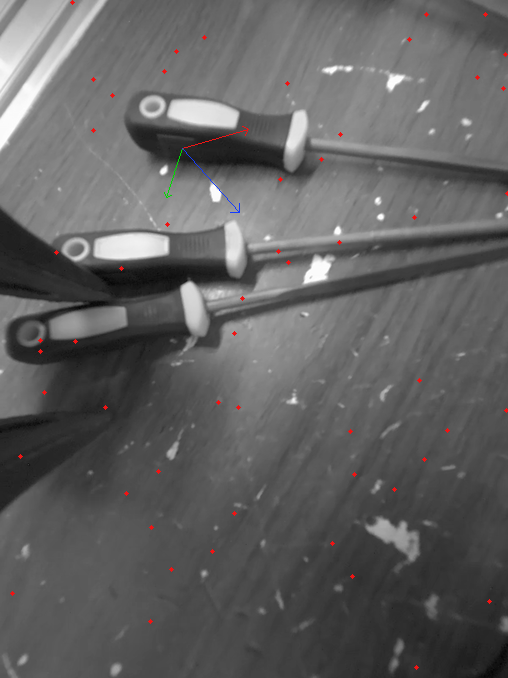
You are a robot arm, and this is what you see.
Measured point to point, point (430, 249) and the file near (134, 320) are 9.6 cm apart.
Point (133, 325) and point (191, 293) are 2.0 cm apart.
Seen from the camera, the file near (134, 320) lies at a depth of 9.0 cm.
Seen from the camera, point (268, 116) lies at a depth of 9.8 cm.
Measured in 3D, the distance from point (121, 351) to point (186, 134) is 8.0 cm.
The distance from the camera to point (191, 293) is 9.1 cm.
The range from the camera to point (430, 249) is 9.8 cm.
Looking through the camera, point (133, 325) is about 9.0 cm away.
